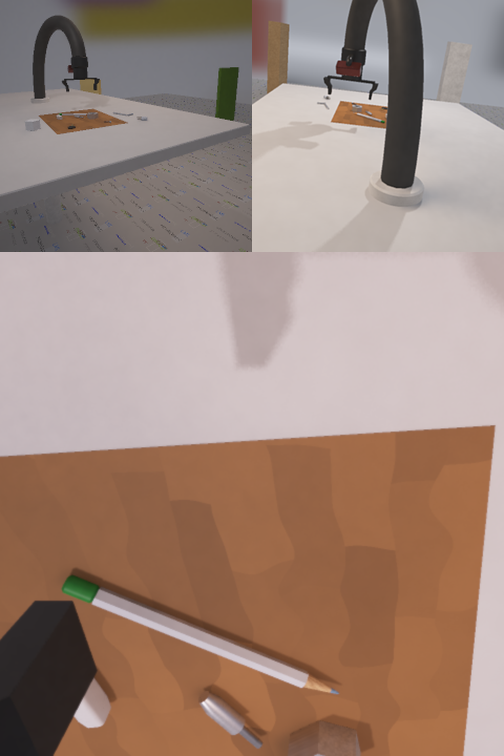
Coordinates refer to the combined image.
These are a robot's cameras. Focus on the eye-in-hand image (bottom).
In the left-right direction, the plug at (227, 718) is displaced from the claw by five centimetres to the left.
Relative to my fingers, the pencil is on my left.
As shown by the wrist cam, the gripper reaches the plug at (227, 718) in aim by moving down.
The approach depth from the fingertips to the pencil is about eight centimetres.
